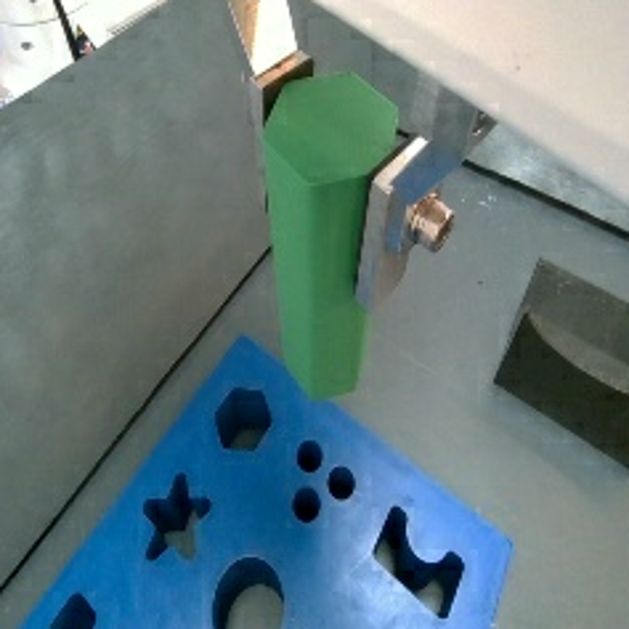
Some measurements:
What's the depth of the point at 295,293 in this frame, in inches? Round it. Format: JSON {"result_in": 6}
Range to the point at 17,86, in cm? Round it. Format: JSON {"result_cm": 47}
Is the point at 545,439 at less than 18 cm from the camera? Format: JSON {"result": false}
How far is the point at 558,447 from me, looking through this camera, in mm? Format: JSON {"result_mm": 355}
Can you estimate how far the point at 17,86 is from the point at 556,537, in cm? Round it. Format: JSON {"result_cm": 64}
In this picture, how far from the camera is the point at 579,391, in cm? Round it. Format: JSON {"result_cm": 34}
